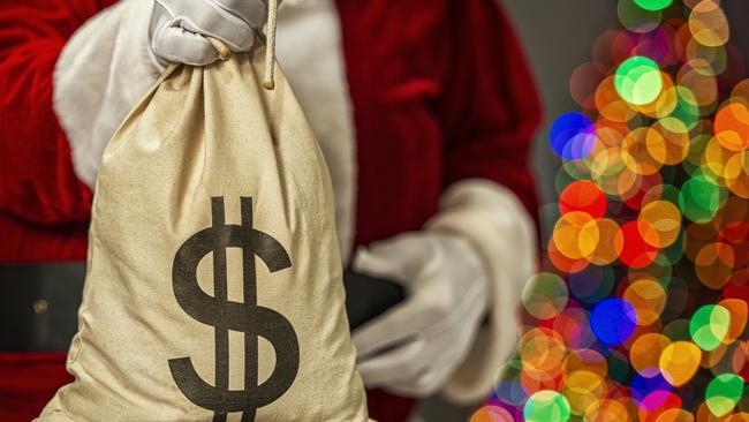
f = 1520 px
**Question:** Determine whether the white glove at pixel (423, 313) is wider than 25 centimetres. Yes or no?
**Answer:** No.

**Question:** what depth is the white glove at pixel (423, 313) at
Use centimeters. Round it. Spell it out.
**Answer:** One hundred sixteen centimetres.

**Question:** From the image, estimate how long the white fur trim at pixel (502, 266) really is. Use centimeters. Round it. Spell it out.
**Answer:** Eighteen centimetres.

**Question:** How far away does the white fur trim at pixel (502, 266) sit from the point where this was shot in centimeters? Round it. Spell it out.
**Answer:** One hundred twenty-five centimetres.

